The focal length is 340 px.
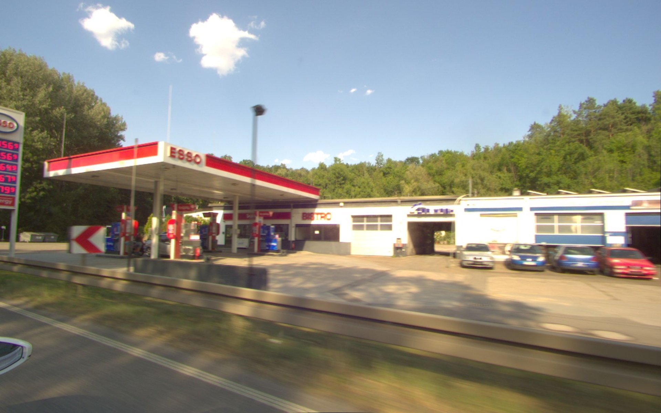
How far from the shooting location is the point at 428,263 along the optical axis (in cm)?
2241

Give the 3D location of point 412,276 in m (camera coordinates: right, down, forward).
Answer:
(3.87, 2.89, 15.97)

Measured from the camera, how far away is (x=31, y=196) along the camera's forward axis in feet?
158

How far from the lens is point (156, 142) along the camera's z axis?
51.3 feet

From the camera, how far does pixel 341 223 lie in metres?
28.0

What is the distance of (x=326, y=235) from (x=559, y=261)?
54.1 feet

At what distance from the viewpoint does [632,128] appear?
254 ft

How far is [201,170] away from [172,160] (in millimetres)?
1788

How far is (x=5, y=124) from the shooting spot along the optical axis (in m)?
15.6

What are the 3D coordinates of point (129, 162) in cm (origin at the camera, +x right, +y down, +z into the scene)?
(-983, -237, 1648)

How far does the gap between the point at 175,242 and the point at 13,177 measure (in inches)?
301

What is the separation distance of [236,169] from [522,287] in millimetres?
15507

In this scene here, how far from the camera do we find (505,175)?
78.3m

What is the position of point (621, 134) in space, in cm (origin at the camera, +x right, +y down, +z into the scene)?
(6696, -1742, 7775)

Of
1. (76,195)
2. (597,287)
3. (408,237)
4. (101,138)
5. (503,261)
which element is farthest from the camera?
(101,138)

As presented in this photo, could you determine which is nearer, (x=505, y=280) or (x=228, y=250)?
(x=505, y=280)

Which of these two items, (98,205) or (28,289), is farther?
(98,205)

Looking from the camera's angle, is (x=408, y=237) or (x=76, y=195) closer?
(x=408, y=237)

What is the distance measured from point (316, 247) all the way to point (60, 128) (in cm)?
6418

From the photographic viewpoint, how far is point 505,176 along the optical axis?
78281 mm

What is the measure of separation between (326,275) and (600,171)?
77.2 m

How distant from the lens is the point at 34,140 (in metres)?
50.0

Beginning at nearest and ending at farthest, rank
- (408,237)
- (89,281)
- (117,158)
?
(89,281)
(117,158)
(408,237)
